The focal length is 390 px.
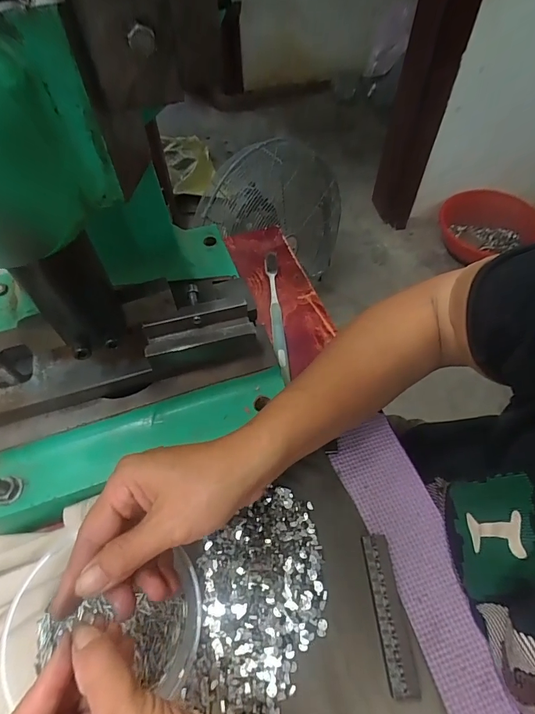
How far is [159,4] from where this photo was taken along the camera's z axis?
167 millimetres

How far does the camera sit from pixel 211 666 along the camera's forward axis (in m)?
0.274

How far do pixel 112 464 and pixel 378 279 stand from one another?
1440 mm

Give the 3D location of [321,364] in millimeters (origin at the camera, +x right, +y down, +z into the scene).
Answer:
(40, 6, 290)

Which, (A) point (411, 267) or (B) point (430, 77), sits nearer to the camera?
(B) point (430, 77)

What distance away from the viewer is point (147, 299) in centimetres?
29.4

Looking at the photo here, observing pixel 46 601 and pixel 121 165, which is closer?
pixel 121 165

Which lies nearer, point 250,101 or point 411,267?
point 411,267

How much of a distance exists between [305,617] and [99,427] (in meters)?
0.212

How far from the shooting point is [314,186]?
4.592 feet

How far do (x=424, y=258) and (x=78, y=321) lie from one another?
156.4 cm

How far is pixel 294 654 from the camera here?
277mm

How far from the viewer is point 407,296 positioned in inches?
13.36

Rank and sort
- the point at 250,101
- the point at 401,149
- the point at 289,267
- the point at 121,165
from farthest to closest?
the point at 250,101 > the point at 401,149 > the point at 289,267 > the point at 121,165

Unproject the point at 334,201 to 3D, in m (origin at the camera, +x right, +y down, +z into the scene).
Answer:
(0.211, -0.492, 1.250)

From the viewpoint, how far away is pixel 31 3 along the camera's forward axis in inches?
5.77

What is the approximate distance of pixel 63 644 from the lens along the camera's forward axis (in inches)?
7.62

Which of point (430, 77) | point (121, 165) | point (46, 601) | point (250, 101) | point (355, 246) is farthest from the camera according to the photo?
point (250, 101)

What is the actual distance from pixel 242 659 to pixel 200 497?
5.55 inches

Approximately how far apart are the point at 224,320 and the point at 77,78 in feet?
0.623

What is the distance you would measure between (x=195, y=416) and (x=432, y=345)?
8.05 inches

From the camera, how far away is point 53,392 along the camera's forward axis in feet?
1.012

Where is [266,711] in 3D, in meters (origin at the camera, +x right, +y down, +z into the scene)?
(-0.001, 0.234, 0.261)
